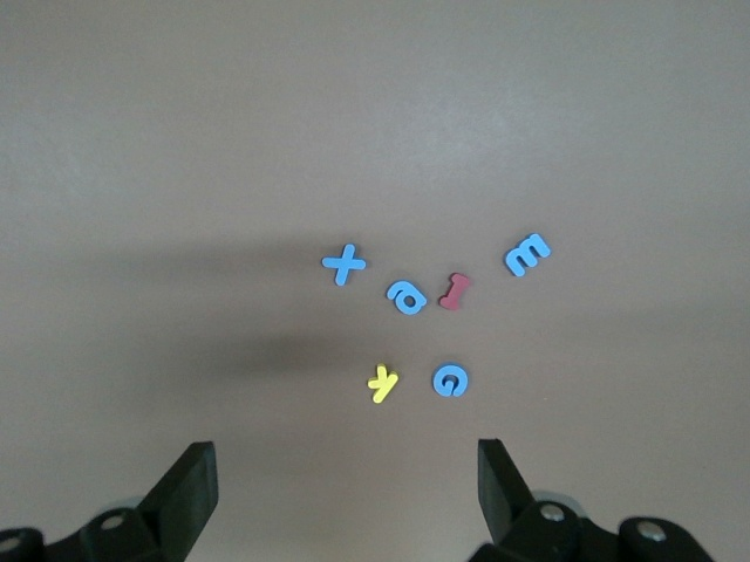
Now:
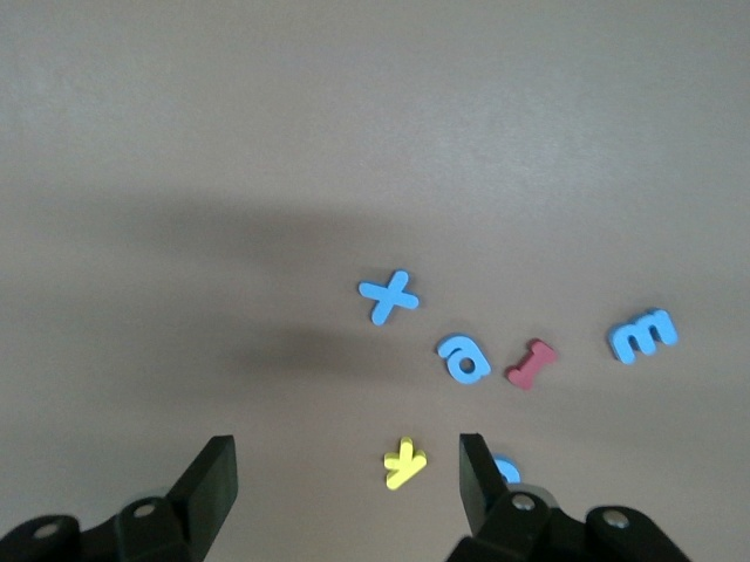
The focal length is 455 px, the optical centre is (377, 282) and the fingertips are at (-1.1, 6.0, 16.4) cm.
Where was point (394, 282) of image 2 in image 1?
[345, 253]
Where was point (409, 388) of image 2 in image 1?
[373, 326]
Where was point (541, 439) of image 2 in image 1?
[475, 344]
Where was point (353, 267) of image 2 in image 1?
[315, 248]
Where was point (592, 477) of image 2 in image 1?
[516, 365]
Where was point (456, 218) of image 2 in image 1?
[379, 199]
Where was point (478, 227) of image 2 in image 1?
[395, 203]
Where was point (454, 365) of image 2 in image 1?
[400, 303]
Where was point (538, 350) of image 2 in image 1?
[457, 280]
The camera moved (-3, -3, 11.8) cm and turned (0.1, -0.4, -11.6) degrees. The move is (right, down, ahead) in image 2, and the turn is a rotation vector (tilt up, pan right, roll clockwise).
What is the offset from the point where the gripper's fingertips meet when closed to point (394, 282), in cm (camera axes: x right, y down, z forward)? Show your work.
In image 1: (345, 253)
Lens distortion: small
Corrected for the turn = (345, 253) rotated by (-0.1, 0.4, 11.6) degrees = (355, 248)
Parallax in x = 355 - 394 = -39 px
Pixels from centre = 355 - 377 = -22 px
Depth = (focal length · move right - pixels from centre · move ahead) / parallax = (455 · (-3) - (-22) · 11.8) / (-39) = (-1365 - (-259.6)) / (-39) = -1105.4 / (-39) = 28.3 cm
Right of the camera = (x - centre x) · depth / focal length = (394 - 377) · 28.3 / 455 = 1.1 cm
Down from the camera = (y - centre y) · depth / focal length = (282 - 282) · 28.3 / 455 = 0.0 cm
From the fingertips = (right, down, depth) - fingertips = (1.1, 0.0, 28.3) - (-1.1, 6.0, 16.4) = (2.2, -6.0, 11.9) cm
If I closed now, would that point be between the fingertips? no
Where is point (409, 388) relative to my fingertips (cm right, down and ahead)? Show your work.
In image 1: (373, 326)
Lens distortion: small
Corrected for the turn = (373, 326) rotated by (-0.1, 0.4, 11.6) degrees = (367, 325)
Parallax in y = 325 - 388 = -63 px
Pixels from centre = 325 - 282 = 43 px
Depth = (focal length · move down - pixels from centre · move ahead) / parallax = (455 · (-3) - 43 · 11.8) / (-63) = (-1365 - 507.4) / (-63) = -1872.4 / (-63) = 29.7 cm
Right of the camera = (x - centre x) · depth / focal length = (409 - 377) · 29.7 / 455 = 2.1 cm
Down from the camera = (y - centre y) · depth / focal length = (388 - 282) · 29.7 / 455 = 6.9 cm
From the fingertips = (right, down, depth) - fingertips = (2.1, 6.9, 29.7) - (-1.1, 6.0, 16.4) = (3.2, 0.9, 13.3) cm
If I closed now, would that point be between the fingertips? no
